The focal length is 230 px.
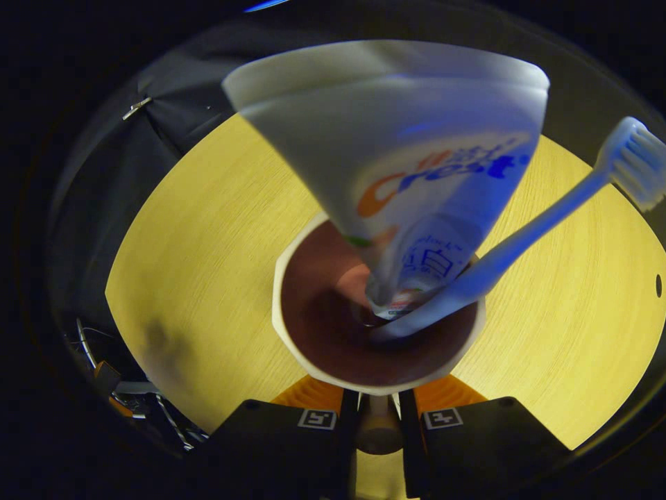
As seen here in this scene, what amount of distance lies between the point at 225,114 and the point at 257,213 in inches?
24.14

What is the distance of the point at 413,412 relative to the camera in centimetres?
5.9

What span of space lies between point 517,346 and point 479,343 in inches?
1.68

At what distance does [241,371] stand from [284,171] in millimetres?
256

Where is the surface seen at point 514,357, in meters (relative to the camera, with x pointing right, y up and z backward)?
(0.155, -0.111, -0.126)

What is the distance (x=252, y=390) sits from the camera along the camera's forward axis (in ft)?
0.56

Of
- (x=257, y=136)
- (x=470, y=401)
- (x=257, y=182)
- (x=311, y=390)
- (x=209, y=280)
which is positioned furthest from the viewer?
(x=257, y=136)

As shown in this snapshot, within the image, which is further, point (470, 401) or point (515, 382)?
point (515, 382)

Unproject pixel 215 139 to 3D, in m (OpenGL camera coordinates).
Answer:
(-0.246, 0.242, -0.346)

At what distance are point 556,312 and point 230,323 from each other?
0.33 m

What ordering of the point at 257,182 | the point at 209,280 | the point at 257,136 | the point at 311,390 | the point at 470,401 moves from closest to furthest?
the point at 470,401
the point at 311,390
the point at 209,280
the point at 257,182
the point at 257,136

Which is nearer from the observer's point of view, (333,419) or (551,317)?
(333,419)

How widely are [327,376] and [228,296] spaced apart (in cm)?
18.5

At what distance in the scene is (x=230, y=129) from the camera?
34.7 centimetres

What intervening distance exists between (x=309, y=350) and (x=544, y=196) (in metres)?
0.29

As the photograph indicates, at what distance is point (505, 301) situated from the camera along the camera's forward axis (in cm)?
14.8

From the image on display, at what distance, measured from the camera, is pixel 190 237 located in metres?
0.26

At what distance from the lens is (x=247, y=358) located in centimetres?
18.4

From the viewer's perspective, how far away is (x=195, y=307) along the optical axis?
0.718ft

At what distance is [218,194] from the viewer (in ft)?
0.90

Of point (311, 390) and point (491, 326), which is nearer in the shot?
point (311, 390)

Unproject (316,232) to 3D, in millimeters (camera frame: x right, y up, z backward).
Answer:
(-6, 7, -85)

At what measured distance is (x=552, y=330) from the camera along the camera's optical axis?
0.12m
